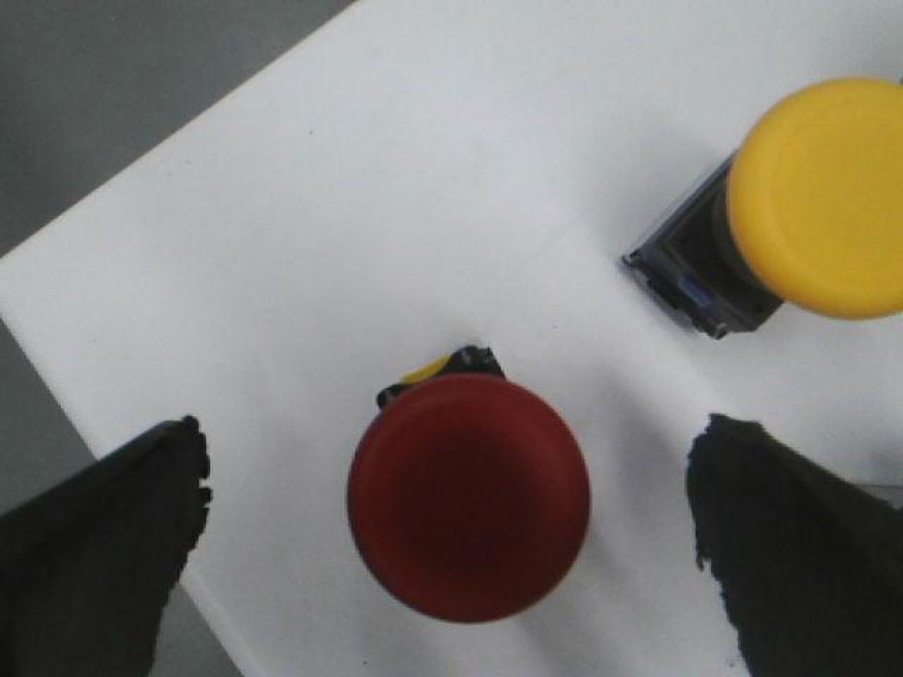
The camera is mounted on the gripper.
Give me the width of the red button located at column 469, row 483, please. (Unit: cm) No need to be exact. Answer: 4 centimetres.
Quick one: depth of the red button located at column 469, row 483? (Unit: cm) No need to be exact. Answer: 11 centimetres.
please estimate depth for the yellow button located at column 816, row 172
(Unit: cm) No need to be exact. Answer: 11 centimetres.
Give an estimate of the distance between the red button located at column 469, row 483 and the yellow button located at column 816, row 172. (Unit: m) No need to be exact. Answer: 0.07 metres.
